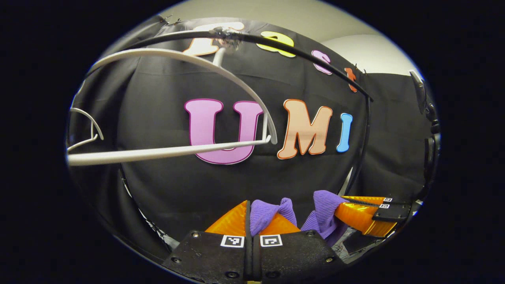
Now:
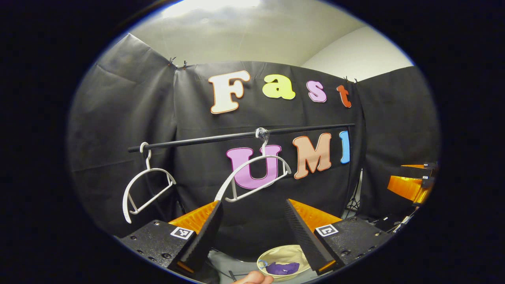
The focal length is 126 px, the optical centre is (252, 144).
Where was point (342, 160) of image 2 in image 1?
[338, 147]
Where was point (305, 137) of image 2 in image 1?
[301, 102]
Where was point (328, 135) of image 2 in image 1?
[329, 111]
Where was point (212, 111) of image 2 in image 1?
[183, 54]
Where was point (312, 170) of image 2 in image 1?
[302, 151]
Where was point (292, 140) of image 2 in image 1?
[283, 101]
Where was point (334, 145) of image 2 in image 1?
[333, 126]
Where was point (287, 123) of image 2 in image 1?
[279, 80]
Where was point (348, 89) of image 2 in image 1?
[356, 75]
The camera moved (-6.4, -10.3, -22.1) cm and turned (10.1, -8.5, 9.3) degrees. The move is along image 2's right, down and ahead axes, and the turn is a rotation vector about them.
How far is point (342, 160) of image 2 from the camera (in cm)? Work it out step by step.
Match in image 1: (338, 147)
Lens distortion: too large to triangulate
Depth by eye: about 74.8 cm
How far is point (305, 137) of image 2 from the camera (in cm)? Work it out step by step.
Match in image 1: (301, 102)
Lens distortion: too large to triangulate
Depth by eye: about 68.1 cm
